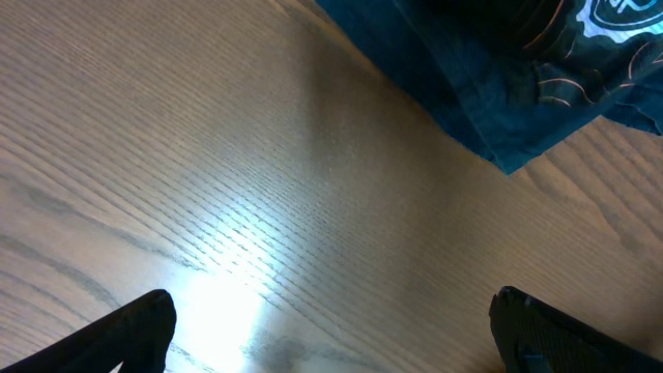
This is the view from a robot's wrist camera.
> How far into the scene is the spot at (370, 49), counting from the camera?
~22.4 cm
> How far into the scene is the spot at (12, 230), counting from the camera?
~23.5 cm
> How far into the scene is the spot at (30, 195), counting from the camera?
~23.2 cm
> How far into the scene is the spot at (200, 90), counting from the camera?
~22.7 cm
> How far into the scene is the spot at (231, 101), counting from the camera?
~22.9 cm
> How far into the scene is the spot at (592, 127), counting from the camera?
~24.4 cm
